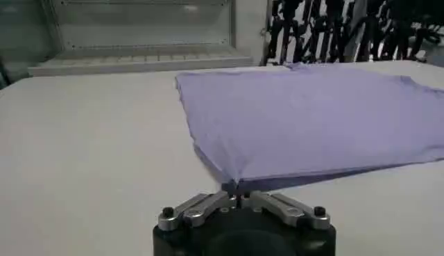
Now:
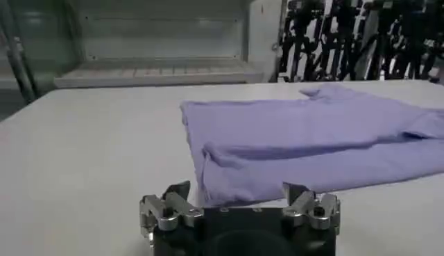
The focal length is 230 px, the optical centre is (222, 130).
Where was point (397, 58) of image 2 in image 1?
[385, 41]
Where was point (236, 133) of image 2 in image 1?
[224, 117]
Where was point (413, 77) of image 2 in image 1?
[401, 58]
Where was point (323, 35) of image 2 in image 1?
[312, 18]
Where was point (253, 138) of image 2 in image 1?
[242, 120]
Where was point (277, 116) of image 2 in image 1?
[267, 98]
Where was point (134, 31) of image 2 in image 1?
[115, 17]
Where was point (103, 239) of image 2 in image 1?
[71, 236]
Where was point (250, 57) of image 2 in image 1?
[238, 43]
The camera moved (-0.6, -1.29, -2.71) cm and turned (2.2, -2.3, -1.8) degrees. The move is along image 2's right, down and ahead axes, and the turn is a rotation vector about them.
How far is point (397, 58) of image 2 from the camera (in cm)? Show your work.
Match in image 1: (385, 41)
Lens distortion: small
With the camera's turn undone = (385, 41) rotated by (-2.2, 2.3, 1.8) degrees = (400, 54)
Parallax in y = 54 - 58 = -4 px, too small to triangulate
Depth by eye ≈ 137.7 cm
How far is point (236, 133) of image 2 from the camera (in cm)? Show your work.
Match in image 1: (224, 117)
Lens distortion: small
With the camera's turn undone = (224, 117) rotated by (-2.2, 2.3, 1.8) degrees = (234, 126)
Parallax in y = 126 - 133 = -7 px, too small to triangulate
Depth by eye ≈ 40.7 cm
